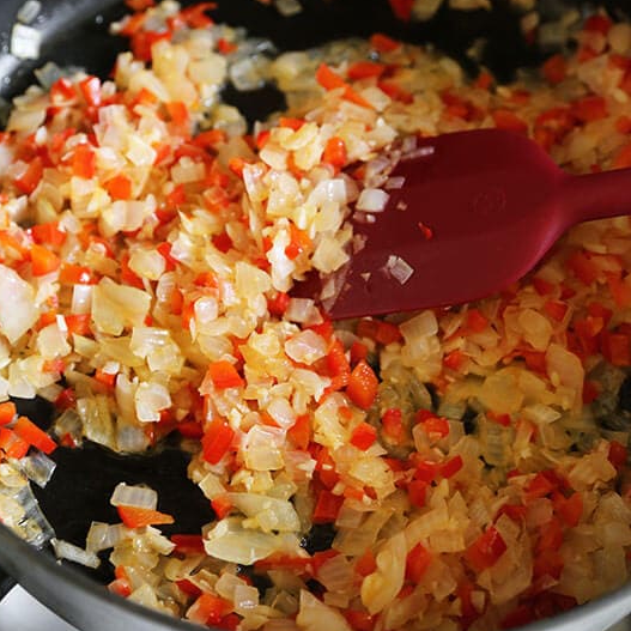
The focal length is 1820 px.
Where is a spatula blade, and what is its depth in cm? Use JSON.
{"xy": [456, 225], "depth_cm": 56.3}
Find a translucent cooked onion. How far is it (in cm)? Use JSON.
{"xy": [11, 301], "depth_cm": 55.9}
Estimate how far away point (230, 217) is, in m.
0.576
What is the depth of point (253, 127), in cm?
61.4
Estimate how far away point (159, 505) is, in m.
0.545
